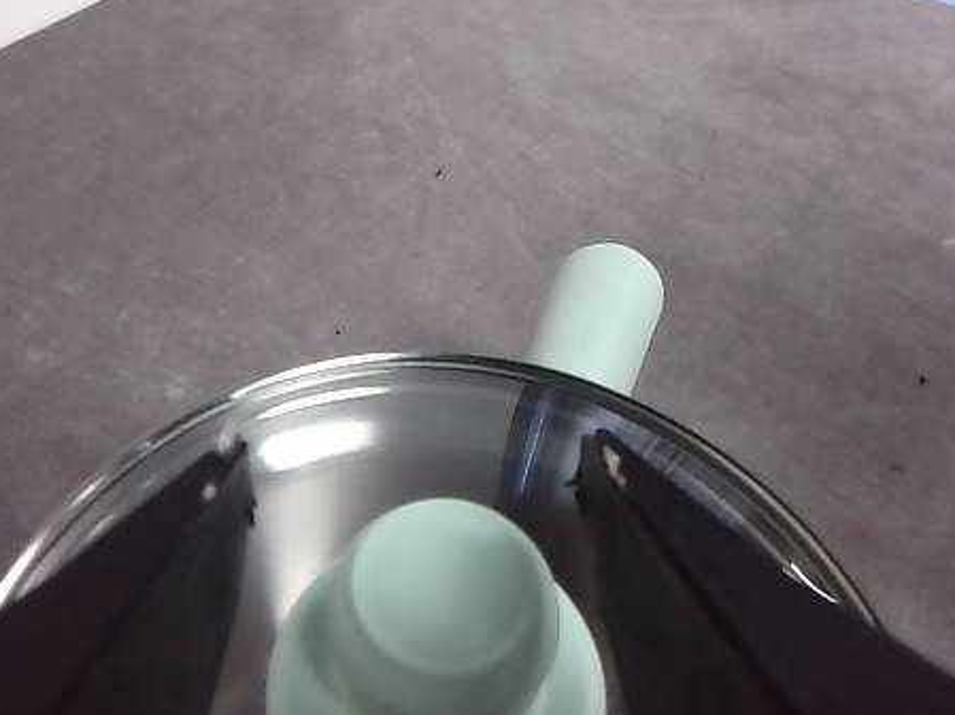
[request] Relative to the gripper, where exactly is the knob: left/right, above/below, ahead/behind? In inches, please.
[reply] right: 0.0; down: 0.9; back: 0.2
